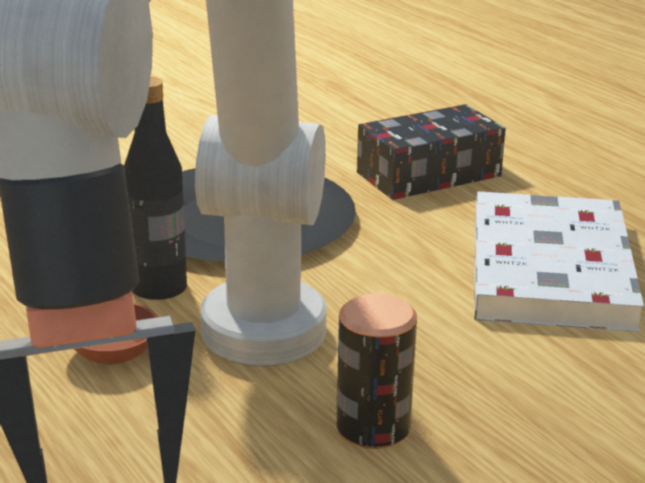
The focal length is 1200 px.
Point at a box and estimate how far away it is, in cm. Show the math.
Position in the image: (430, 150)
Edges: (357, 165), (504, 138)
Size in the image = √((504 - 357)² + (165 - 138)²) = 149 px
Real size ≈ 18.9 cm
Distance = focal length · real size / size in the image = 1200 · 18.9 / 149 = 152.2 cm
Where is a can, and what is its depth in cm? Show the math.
Position in the image: (376, 369)
Edges: (373, 448), (378, 294)
Size in the image = √((378 - 373)² + (448 - 294)²) = 154 px
Real size ≈ 13.3 cm
Distance = focal length · real size / size in the image = 1200 · 13.3 / 154 = 103.6 cm
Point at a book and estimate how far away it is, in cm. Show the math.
Position in the image: (554, 262)
Edges: (474, 256), (634, 266)
Size in the image = √((634 - 474)² + (266 - 256)²) = 160 px
Real size ≈ 16.8 cm
Distance = focal length · real size / size in the image = 1200 · 16.8 / 160 = 126.0 cm
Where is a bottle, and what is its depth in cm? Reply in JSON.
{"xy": [156, 203], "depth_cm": 120.5}
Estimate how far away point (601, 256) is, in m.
1.291
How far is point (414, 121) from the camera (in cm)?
152.6
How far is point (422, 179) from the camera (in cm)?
148.4
